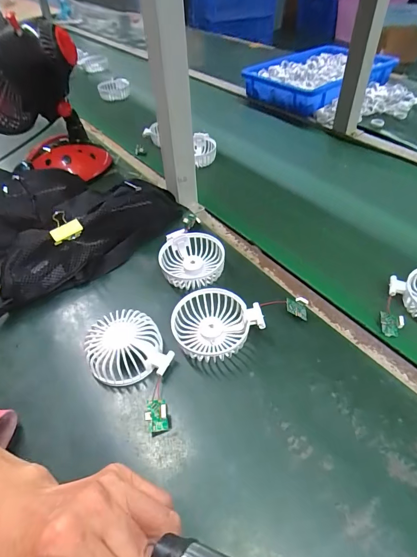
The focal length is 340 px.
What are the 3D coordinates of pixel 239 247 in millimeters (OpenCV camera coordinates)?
(47, -47, 523)

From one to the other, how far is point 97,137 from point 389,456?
81.6cm

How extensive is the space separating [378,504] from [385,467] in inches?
1.26

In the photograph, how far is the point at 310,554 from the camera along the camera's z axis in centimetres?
27.7

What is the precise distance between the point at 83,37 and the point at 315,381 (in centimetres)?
189.0

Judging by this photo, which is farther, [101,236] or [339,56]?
[339,56]

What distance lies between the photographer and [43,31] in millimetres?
525

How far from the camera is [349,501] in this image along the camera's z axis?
297 millimetres

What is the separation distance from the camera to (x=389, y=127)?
764 mm

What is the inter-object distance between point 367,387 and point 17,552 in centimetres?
32.3

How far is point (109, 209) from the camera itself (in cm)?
52.0

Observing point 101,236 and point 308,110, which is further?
point 308,110

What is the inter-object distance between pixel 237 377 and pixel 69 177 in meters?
0.45

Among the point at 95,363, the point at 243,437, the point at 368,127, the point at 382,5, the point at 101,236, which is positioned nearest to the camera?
the point at 243,437

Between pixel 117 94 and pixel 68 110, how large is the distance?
1.436 ft

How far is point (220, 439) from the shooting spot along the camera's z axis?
0.34m

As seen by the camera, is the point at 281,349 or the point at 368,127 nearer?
the point at 281,349

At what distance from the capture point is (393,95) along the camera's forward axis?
82.0cm

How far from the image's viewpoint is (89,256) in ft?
1.64

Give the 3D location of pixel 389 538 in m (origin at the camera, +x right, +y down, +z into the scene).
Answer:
(0.145, 0.209, 0.277)

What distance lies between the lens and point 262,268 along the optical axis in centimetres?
49.0

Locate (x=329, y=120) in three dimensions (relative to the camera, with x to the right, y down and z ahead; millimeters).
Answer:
(278, -363, 790)

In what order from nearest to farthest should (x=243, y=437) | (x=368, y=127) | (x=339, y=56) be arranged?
(x=243, y=437), (x=368, y=127), (x=339, y=56)
